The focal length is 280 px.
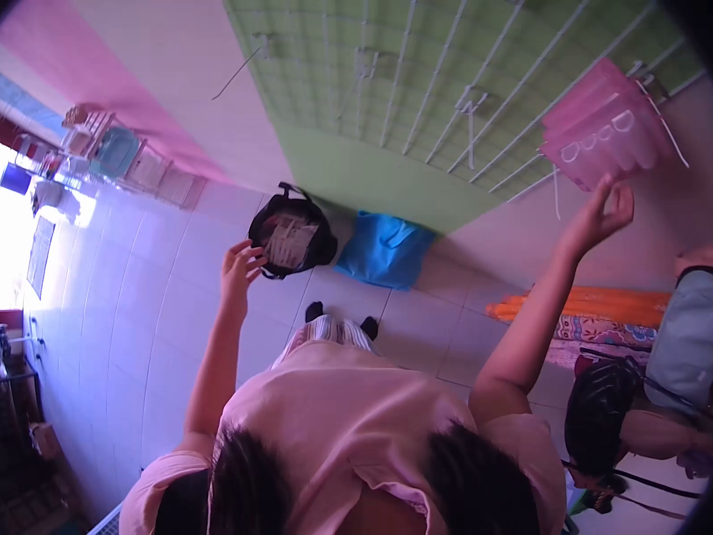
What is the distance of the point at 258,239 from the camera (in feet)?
4.060

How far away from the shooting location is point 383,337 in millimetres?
1299

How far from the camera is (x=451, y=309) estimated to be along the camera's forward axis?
4.422ft

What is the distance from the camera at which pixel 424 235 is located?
1.100m

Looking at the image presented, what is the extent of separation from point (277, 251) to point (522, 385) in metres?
1.111

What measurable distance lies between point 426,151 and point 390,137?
0.086 meters

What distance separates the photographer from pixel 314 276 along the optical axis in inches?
52.81

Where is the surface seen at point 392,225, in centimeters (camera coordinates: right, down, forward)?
(15.1, -17.1, 111.5)

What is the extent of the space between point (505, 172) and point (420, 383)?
1.622ft

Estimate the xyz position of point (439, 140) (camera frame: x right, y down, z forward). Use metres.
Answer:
(0.175, -0.265, 0.510)

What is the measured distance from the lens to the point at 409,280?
129.5 centimetres

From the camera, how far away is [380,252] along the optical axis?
46.75 inches

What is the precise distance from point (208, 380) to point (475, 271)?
1.233 m

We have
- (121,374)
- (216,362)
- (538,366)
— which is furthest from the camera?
(121,374)

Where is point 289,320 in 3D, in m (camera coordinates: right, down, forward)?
(-0.322, 0.258, 1.286)

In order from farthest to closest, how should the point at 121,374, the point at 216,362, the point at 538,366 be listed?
the point at 121,374 > the point at 216,362 > the point at 538,366

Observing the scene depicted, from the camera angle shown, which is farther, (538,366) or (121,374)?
(121,374)

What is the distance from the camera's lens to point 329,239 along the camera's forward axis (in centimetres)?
126.9

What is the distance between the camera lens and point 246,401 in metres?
0.210

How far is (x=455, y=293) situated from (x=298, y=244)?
81.3cm

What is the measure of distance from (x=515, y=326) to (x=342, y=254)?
105.0 centimetres

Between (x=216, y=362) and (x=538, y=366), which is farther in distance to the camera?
(x=216, y=362)
